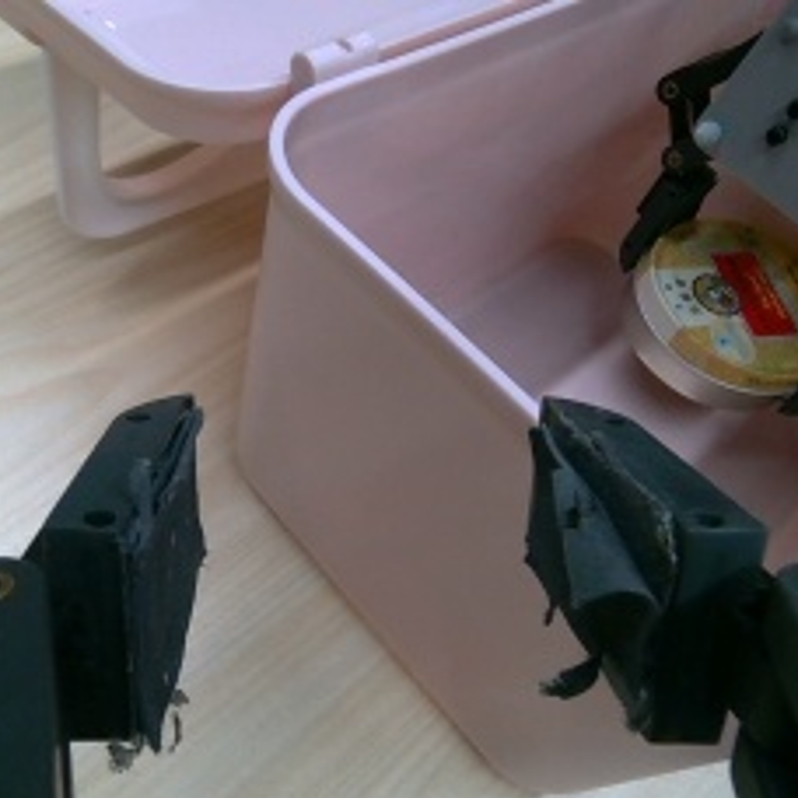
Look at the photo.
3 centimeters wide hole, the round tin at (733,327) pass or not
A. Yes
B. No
B. No
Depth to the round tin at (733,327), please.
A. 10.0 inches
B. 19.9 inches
A. 10.0 inches
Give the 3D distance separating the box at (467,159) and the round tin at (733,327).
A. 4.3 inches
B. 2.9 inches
A. 4.3 inches
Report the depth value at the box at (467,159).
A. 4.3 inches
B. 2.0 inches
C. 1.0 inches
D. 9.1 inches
D. 9.1 inches
